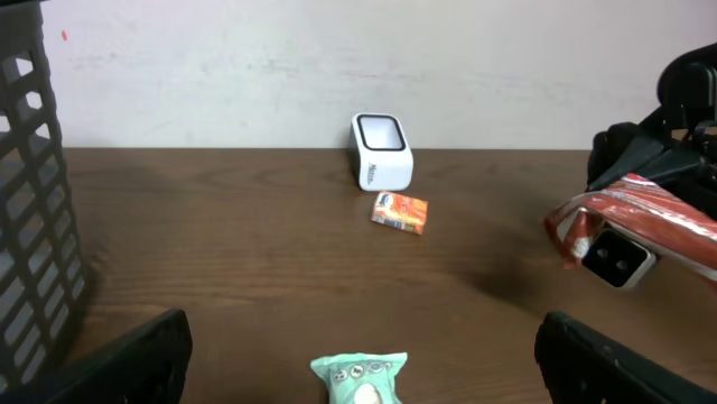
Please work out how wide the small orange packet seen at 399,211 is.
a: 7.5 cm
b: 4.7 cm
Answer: a
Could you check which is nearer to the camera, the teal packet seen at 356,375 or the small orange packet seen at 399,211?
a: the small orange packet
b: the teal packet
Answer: b
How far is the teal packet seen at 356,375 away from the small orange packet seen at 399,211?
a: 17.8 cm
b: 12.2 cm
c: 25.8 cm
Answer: c
